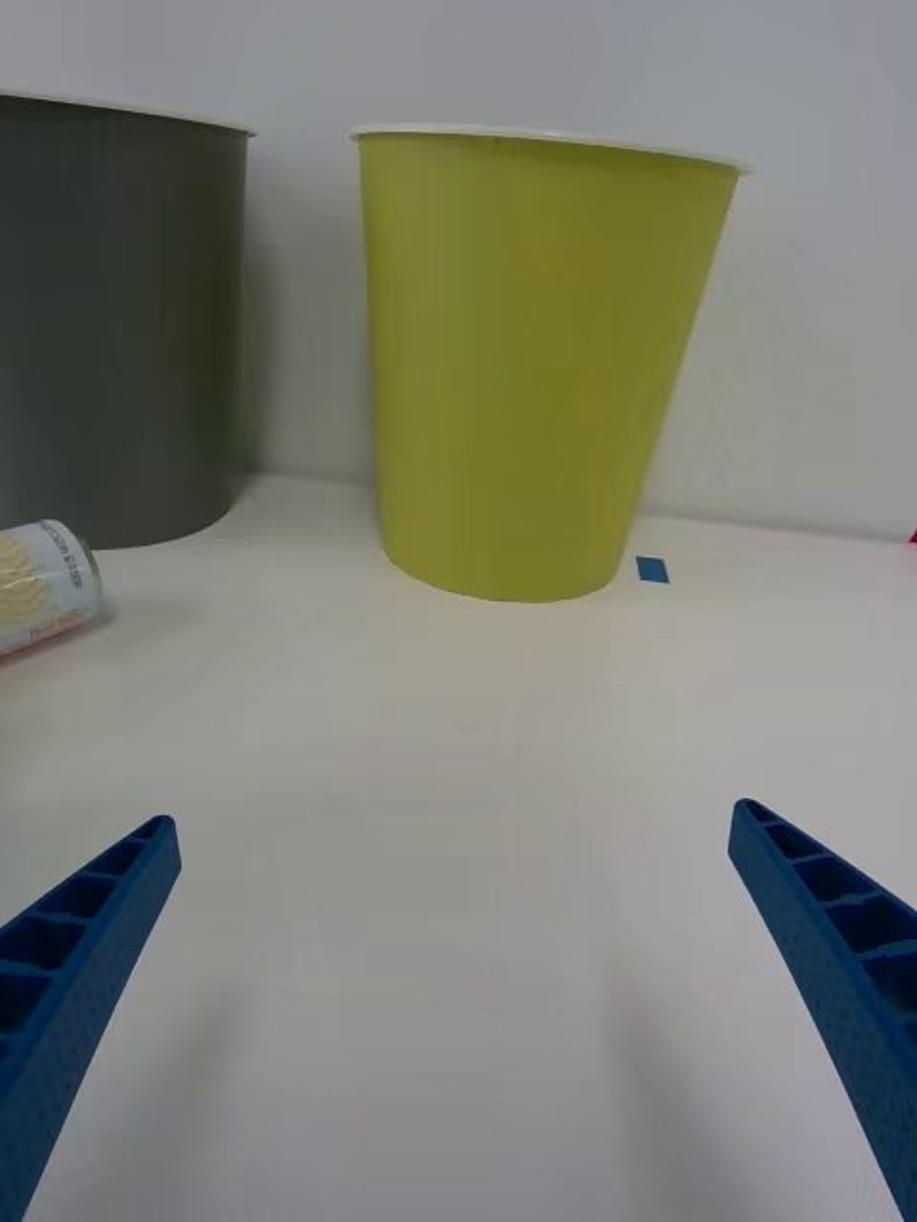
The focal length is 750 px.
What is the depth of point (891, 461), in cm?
55.8
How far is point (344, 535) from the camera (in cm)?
49.7
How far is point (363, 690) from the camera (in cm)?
34.5
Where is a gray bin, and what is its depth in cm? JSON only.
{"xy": [115, 316], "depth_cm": 38.6}
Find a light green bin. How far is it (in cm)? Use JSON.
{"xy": [539, 365], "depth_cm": 35.8}
